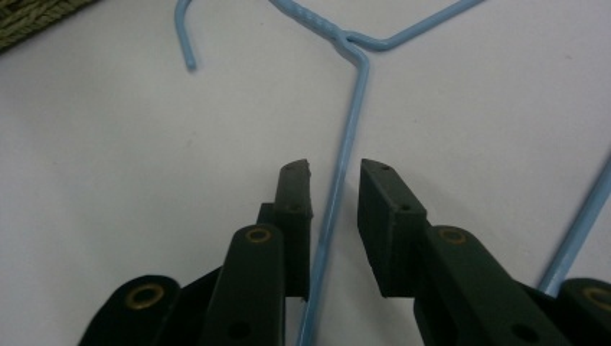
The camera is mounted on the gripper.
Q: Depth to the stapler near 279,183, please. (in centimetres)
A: Can't see any stapler.
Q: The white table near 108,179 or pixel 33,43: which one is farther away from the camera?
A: pixel 33,43
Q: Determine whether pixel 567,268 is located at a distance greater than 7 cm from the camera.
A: Yes.
